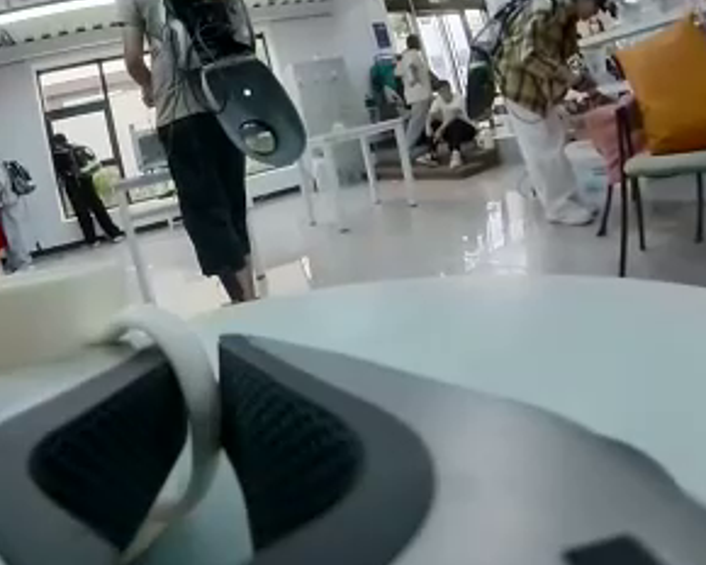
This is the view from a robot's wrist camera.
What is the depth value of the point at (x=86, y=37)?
2916 millimetres
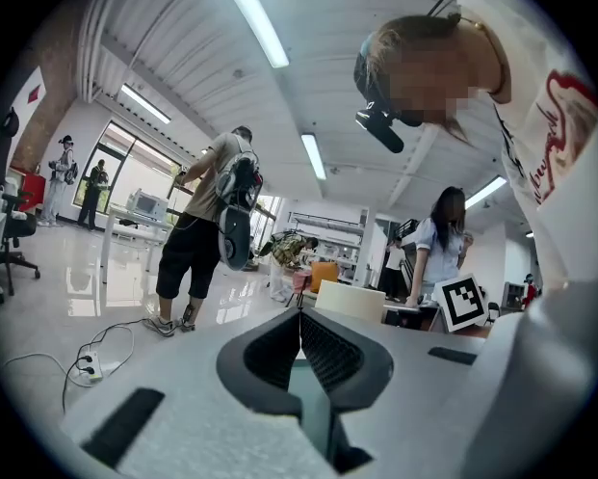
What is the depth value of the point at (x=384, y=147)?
2007 millimetres
